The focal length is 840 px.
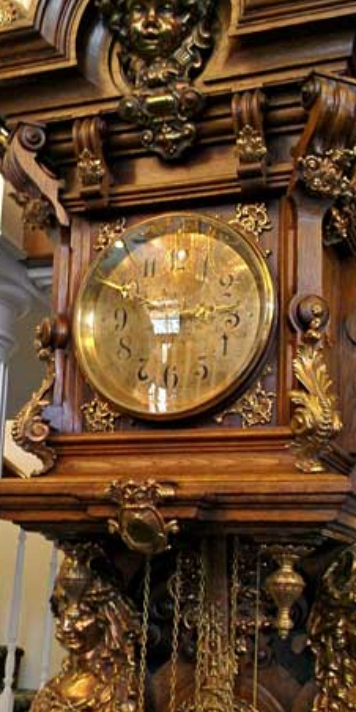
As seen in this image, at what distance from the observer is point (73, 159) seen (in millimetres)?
1114

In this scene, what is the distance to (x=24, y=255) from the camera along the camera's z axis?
1411mm

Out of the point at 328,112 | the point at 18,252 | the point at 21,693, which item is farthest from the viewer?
the point at 21,693

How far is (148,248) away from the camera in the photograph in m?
1.06

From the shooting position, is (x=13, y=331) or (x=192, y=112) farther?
(x=13, y=331)

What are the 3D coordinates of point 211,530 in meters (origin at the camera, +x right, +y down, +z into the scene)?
(0.04, 0.19, 0.90)

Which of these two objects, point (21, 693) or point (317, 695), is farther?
point (21, 693)

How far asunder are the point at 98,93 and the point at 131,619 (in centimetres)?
67

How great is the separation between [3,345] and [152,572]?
55cm

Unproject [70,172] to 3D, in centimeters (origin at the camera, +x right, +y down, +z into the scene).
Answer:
(-14, -24, 113)

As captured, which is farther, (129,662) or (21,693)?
(21,693)

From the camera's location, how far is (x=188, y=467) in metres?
0.94

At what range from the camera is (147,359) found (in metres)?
1.02

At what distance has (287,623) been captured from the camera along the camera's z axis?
896mm

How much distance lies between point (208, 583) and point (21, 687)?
2176mm

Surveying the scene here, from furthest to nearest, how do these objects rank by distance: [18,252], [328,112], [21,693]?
[21,693] → [18,252] → [328,112]

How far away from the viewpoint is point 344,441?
103cm

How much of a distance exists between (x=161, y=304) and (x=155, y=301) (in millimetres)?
10

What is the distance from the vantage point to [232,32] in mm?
996

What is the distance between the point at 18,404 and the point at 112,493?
145cm

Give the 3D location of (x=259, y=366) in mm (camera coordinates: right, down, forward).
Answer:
(94, 12, 968)

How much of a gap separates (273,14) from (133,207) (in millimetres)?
281

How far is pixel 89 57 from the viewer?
1.09 metres
